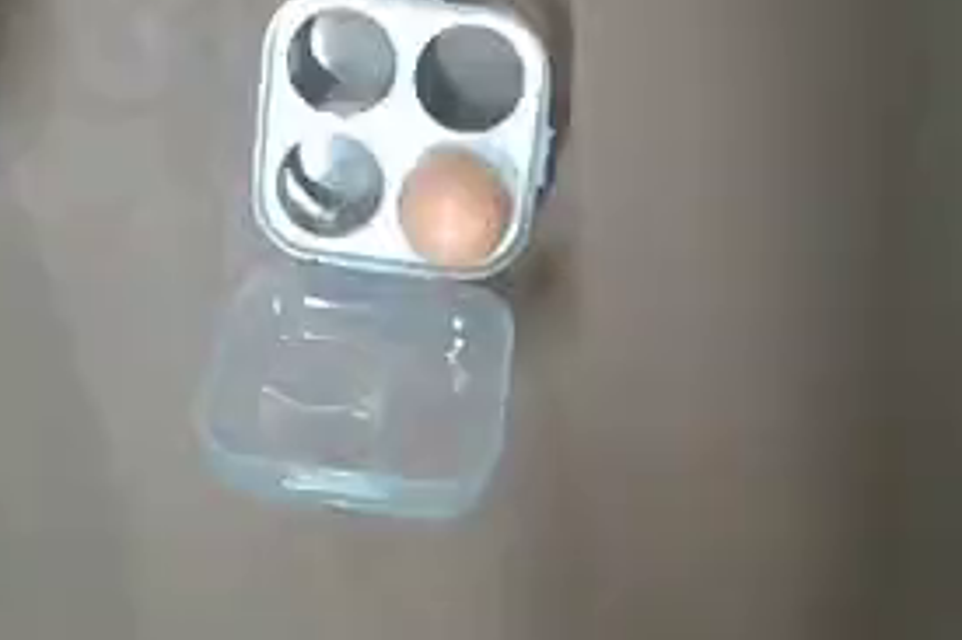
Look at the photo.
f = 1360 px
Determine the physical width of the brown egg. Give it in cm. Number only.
4.2
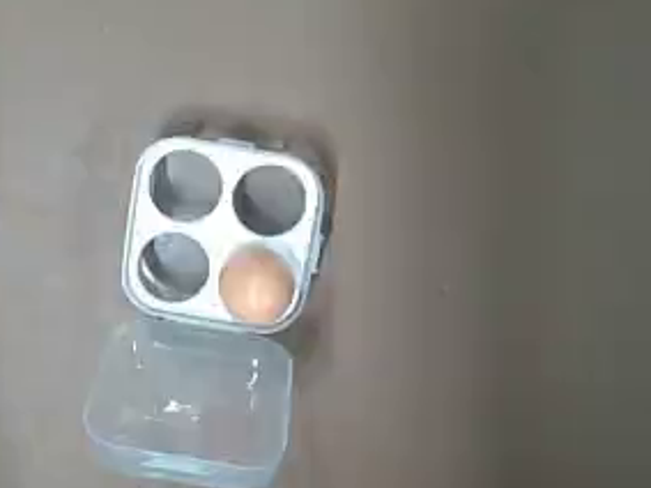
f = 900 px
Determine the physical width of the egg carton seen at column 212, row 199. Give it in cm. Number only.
10.9
